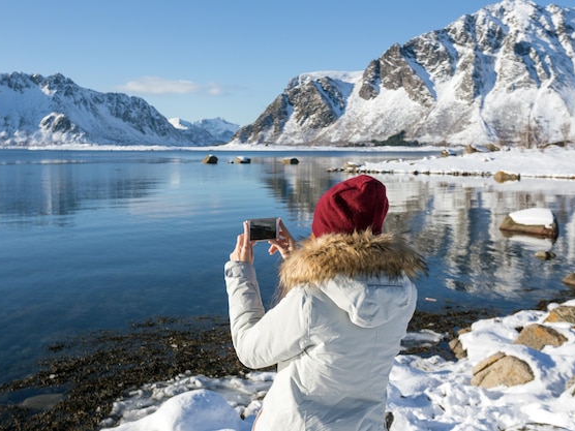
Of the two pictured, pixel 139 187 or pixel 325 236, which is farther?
pixel 139 187

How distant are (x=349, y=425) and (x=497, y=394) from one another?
17.2 feet

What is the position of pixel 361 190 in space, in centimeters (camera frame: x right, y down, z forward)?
(42, -14, 285)

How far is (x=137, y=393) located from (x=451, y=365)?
18.5 ft

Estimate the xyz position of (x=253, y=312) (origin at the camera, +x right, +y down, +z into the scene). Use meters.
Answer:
(-0.20, 0.59, 3.01)

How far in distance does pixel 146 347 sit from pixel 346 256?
8.61 metres

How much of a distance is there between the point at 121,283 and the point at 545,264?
1448cm

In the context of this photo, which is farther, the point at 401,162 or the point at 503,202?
the point at 401,162

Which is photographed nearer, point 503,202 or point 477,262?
point 477,262

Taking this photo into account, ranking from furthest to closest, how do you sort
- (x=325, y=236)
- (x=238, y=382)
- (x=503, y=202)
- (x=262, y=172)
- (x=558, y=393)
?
(x=262, y=172)
(x=503, y=202)
(x=238, y=382)
(x=558, y=393)
(x=325, y=236)

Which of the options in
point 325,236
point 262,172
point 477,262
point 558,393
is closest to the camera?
point 325,236

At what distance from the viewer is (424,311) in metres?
12.9

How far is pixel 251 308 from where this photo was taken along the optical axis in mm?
3023

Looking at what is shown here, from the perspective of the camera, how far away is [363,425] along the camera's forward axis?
3.00 metres

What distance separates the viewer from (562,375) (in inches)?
289

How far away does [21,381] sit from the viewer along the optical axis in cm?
872

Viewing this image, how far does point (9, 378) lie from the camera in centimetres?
885

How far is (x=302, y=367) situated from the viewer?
2.84 metres

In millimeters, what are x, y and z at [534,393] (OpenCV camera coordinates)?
(3433, 2477, 7008)

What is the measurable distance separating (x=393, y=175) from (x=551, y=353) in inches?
2265

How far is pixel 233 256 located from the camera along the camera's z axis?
3.24 meters

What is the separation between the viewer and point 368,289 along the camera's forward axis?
2656mm

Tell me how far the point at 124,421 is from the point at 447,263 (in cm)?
1351
